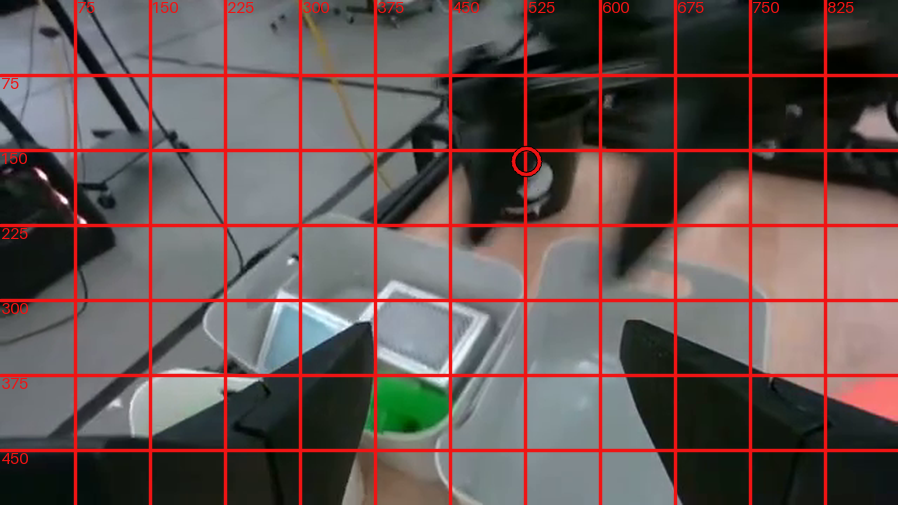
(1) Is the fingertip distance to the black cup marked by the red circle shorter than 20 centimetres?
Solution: yes
